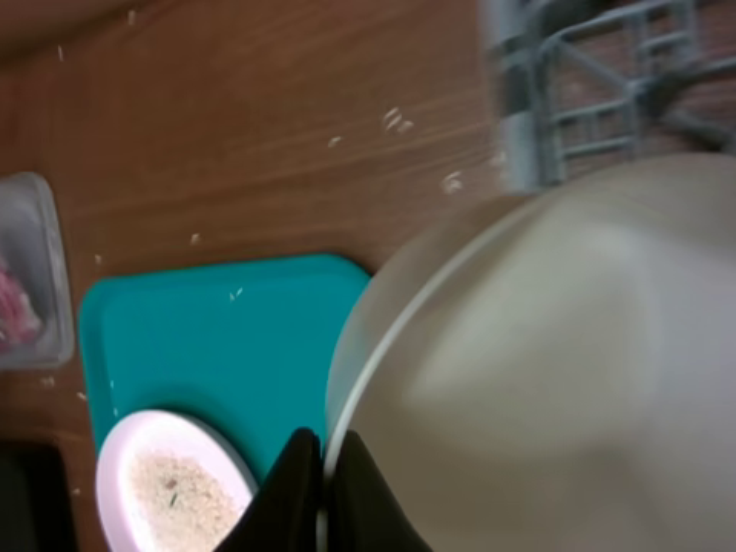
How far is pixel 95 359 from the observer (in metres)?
0.45

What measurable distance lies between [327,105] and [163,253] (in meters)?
0.20

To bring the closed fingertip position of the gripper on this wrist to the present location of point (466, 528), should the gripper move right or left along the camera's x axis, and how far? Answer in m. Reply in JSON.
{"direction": "right", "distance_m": 0.034}

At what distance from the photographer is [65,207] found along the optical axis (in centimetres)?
47.1

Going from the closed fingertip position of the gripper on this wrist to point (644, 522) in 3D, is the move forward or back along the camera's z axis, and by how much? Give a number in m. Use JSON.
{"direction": "forward", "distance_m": 0.037}

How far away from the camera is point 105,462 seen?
44.1cm

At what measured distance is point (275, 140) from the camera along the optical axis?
36.7 cm

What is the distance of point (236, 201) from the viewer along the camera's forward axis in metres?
0.38

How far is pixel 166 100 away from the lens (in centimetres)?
40.7

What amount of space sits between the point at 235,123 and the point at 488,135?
194 mm

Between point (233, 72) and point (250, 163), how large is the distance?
72mm

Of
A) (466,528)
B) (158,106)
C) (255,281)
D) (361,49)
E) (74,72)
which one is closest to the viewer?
(466,528)

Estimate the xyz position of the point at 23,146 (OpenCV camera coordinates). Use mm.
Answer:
(-364, -137, 492)

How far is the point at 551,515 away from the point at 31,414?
22.75 inches

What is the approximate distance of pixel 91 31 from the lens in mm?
430

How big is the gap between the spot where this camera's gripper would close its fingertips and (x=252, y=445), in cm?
32.3

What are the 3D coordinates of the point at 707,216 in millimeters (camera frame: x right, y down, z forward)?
(73, -13, 113)

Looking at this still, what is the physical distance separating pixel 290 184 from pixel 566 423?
275 millimetres

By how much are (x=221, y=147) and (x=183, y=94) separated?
62mm

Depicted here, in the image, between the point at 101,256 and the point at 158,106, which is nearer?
the point at 158,106

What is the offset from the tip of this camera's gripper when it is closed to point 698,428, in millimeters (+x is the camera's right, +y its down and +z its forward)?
(89, 3, 34)

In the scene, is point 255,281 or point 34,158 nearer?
point 255,281

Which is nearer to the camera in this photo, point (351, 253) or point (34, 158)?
point (351, 253)

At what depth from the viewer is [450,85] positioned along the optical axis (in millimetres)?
312

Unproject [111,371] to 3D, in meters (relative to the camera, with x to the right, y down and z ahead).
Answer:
(-0.244, 0.091, 0.452)

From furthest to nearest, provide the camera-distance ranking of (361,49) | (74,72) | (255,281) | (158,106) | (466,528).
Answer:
(74,72) > (158,106) > (255,281) > (361,49) > (466,528)

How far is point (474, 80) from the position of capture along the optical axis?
1.004 ft
